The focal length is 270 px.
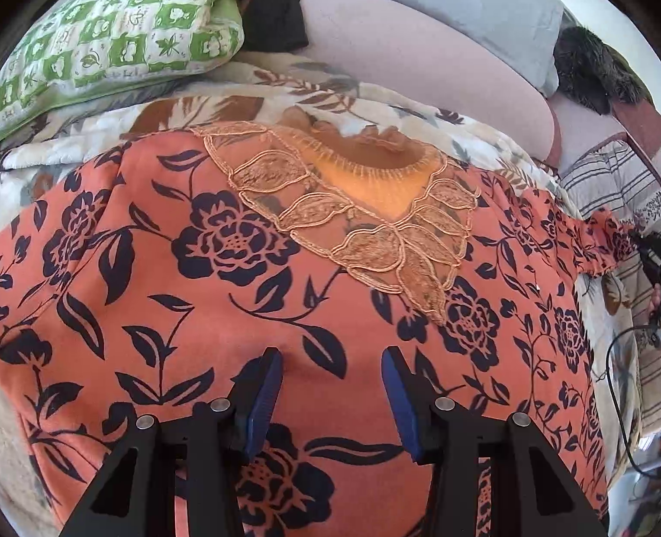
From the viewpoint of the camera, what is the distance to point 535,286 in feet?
0.876

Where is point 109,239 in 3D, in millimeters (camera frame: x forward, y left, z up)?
(117, 131, 19)

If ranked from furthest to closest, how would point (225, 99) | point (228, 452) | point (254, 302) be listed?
point (225, 99), point (254, 302), point (228, 452)

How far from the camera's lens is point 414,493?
4.19 inches

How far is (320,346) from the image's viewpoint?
14.8 cm

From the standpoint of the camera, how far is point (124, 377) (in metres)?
0.095

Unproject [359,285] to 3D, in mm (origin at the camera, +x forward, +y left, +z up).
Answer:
(181, -20, -12)

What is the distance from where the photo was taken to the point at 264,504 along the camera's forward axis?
3.37 inches

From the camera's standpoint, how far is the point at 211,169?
6.92 inches

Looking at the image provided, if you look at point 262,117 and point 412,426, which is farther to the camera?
point 262,117

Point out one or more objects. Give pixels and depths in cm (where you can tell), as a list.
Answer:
- leaf-print blanket (363, 105): 35.6 cm
- striped pillow (609, 189)
- grey pillow (493, 28)
- black cable (614, 397)
- pink cushion (414, 62): 42.6 cm

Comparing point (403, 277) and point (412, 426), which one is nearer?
point (412, 426)

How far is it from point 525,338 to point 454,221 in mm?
144

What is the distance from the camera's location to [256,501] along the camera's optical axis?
8.5 centimetres

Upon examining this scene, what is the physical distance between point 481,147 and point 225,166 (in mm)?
477

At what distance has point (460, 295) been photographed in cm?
21.0

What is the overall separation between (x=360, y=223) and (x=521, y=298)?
20.6 centimetres

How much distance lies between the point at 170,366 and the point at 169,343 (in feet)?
0.041
